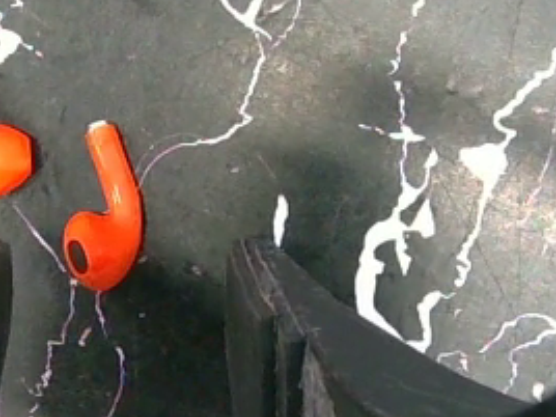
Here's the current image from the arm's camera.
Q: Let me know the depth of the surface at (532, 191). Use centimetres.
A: roughly 15.7 centimetres
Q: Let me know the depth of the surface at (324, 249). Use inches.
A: roughly 6.3 inches
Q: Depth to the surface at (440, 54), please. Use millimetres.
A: roughly 156 millimetres
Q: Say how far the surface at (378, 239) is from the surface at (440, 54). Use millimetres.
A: roughly 36 millimetres
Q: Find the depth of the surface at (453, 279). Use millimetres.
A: roughly 159 millimetres
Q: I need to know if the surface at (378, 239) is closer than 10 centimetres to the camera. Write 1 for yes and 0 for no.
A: 0
